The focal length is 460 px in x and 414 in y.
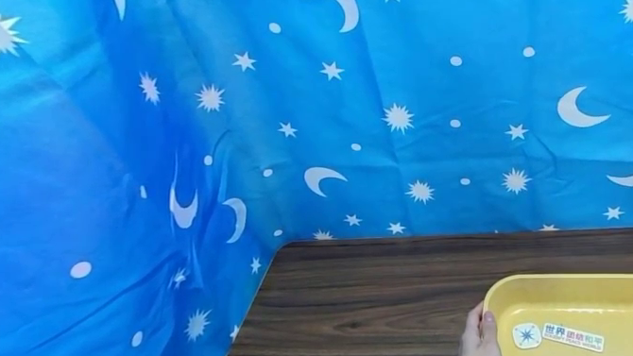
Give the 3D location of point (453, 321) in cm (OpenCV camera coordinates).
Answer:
(18.5, 22.0, 64.7)

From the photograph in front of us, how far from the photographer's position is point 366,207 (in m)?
0.774

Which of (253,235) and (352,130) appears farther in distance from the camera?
(253,235)

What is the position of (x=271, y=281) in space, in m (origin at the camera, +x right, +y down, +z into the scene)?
(-0.066, 0.187, 0.856)

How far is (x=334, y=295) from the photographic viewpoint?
0.758 metres

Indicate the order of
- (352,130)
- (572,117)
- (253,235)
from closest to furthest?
(572,117), (352,130), (253,235)

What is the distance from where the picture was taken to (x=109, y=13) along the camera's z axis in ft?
1.636

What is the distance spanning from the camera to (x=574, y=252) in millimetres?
654

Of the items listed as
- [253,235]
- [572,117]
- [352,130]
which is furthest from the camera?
[253,235]

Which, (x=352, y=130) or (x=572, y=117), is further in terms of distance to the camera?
(x=352, y=130)

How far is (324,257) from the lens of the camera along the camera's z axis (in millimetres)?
835

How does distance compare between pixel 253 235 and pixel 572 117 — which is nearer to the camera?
pixel 572 117

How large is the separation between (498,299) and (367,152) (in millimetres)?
284

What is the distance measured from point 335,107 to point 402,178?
0.513 feet

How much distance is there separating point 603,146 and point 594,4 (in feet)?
0.732

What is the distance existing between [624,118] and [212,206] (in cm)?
56.4

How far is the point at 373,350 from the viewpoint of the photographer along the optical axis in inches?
26.22

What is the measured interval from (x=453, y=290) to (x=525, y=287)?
0.119m

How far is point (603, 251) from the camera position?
0.637m

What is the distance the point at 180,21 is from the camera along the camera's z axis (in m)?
0.588

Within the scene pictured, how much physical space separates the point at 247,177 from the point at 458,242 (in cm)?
34.5

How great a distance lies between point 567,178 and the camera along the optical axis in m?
0.611

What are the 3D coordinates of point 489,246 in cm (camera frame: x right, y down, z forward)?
(26.8, 12.5, 71.7)
